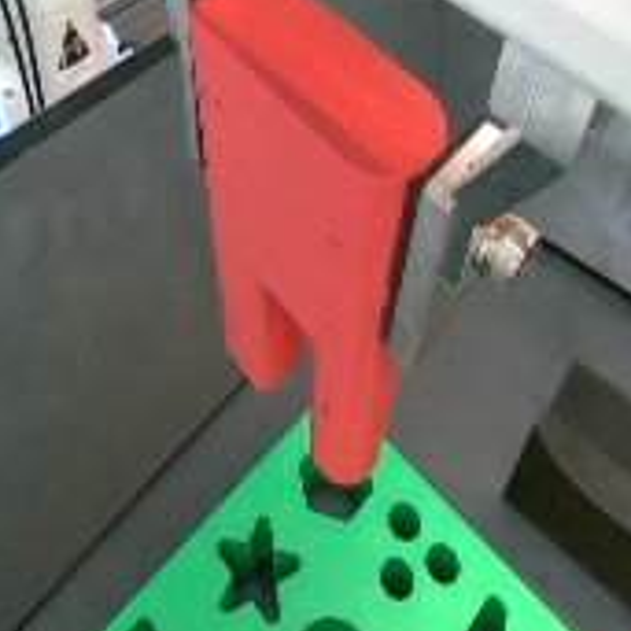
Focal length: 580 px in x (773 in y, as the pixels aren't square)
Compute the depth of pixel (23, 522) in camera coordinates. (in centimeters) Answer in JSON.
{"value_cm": 38.8}
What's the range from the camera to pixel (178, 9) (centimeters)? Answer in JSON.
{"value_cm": 14.4}
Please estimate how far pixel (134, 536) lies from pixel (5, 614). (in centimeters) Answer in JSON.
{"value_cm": 9.5}
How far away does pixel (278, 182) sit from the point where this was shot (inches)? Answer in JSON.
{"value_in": 5.4}
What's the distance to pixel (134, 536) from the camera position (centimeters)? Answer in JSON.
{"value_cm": 42.7}
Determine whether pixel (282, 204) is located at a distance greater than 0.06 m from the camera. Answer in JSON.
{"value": true}
